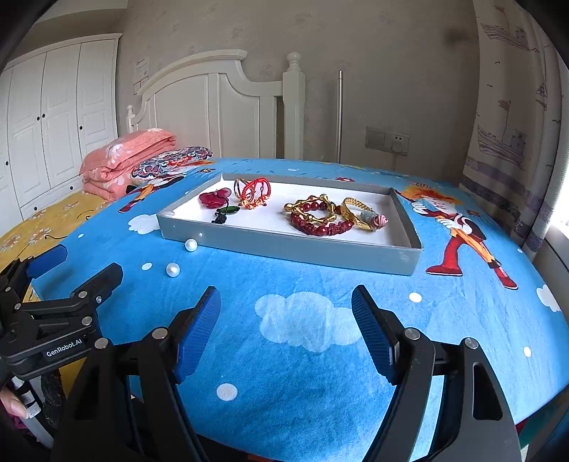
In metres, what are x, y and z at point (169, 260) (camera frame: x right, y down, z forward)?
(-0.126, 0.027, 0.213)

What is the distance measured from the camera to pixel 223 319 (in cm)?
15.3

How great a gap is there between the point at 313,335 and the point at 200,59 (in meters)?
1.28

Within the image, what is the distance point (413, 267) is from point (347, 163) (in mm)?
761

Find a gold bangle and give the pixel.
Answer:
(356, 213)

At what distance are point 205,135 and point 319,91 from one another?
2.118 ft

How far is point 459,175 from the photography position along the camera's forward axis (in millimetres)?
651

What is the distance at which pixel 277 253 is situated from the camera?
0.21 m

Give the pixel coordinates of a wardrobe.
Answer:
(53, 117)

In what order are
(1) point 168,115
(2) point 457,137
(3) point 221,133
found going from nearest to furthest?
1. (2) point 457,137
2. (3) point 221,133
3. (1) point 168,115

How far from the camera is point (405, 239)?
0.22 meters

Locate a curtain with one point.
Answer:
[512, 142]

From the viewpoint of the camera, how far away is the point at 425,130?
647 mm

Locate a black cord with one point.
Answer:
(220, 218)

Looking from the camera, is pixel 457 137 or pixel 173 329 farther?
pixel 457 137

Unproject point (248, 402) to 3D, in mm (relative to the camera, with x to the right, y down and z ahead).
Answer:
(-22, 98, 99)

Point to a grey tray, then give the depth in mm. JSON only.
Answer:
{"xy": [292, 249], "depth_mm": 205}

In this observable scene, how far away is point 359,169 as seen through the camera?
52.1 centimetres

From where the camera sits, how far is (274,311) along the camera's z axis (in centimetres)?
16.2

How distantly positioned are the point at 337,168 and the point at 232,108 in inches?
27.82

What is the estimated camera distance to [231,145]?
1009 mm

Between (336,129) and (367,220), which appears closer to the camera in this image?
(367,220)
